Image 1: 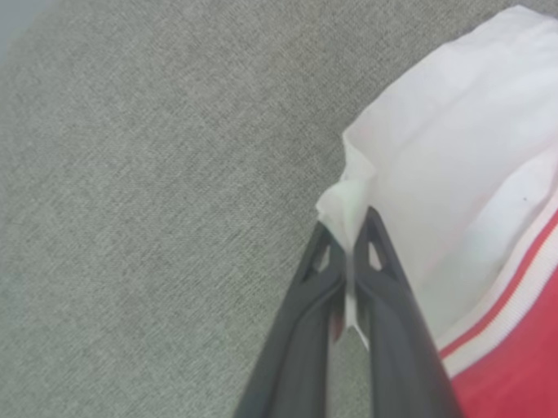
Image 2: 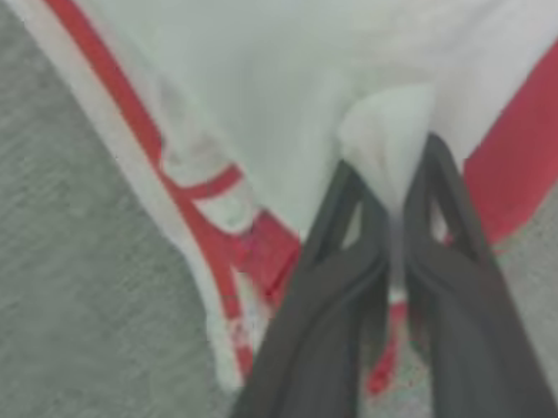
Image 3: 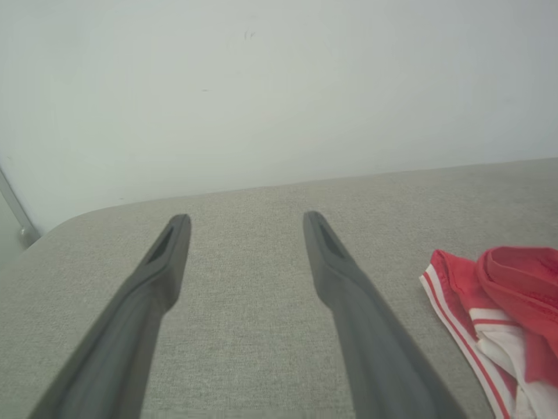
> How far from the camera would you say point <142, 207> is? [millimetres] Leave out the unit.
493
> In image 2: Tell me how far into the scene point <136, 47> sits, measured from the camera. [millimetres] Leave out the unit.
122
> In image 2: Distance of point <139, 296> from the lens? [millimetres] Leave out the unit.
140
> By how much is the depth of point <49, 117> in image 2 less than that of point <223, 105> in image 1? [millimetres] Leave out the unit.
39
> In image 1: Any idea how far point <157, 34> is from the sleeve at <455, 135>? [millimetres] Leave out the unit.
131
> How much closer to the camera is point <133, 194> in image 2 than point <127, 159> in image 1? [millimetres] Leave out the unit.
47
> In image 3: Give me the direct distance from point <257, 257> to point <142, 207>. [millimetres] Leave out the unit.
284
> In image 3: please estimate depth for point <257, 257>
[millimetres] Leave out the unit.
322
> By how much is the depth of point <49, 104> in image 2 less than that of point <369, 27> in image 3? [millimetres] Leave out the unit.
425
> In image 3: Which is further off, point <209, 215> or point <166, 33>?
point <166, 33>
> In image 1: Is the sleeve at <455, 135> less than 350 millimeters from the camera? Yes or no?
yes
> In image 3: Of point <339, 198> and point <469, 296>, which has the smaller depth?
point <469, 296>
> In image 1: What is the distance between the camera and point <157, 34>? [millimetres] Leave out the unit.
178
